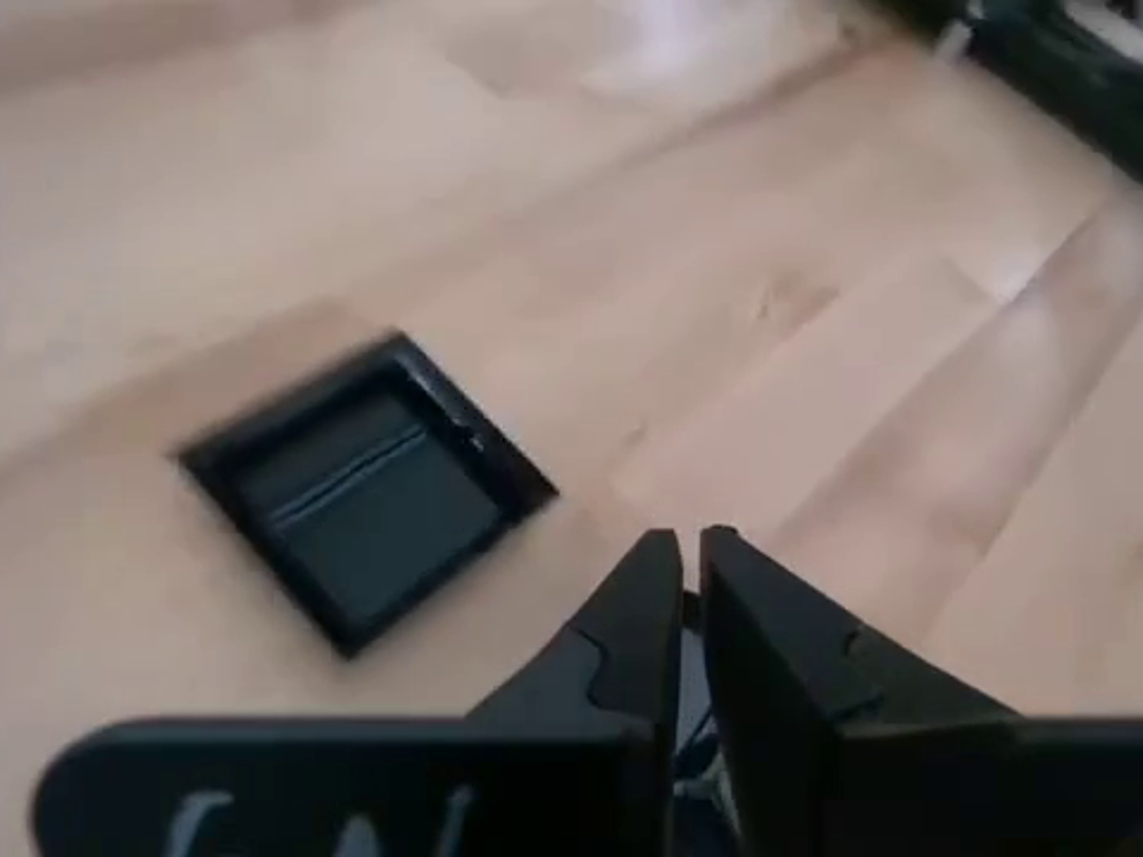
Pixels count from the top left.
Before I do anything, I need to know how wide the square black plate is. Use millimetres.
Approx. 62 millimeters.
